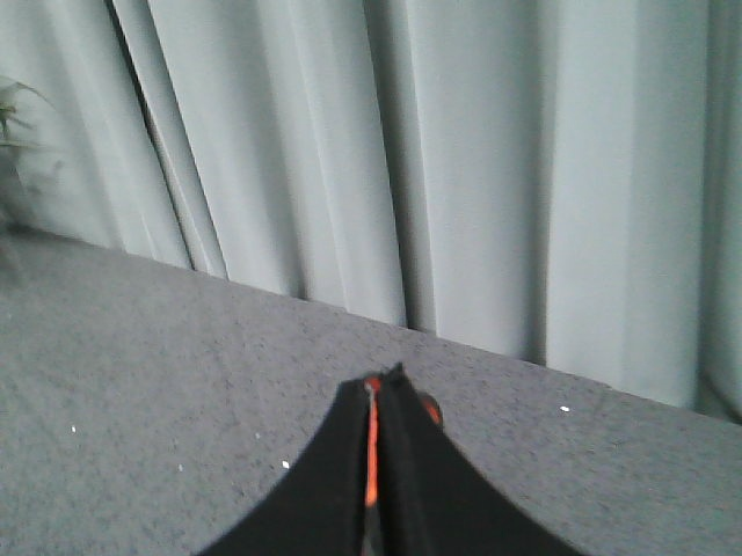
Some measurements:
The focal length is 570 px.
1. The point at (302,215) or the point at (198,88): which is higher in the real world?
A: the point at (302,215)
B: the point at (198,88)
B: the point at (198,88)
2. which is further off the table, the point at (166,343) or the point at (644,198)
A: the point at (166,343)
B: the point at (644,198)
B: the point at (644,198)
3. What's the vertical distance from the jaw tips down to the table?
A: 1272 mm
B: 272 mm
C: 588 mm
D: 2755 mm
B: 272 mm
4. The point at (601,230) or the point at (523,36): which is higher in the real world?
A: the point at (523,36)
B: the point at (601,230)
A: the point at (523,36)
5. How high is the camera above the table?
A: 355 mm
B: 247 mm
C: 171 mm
A: 355 mm
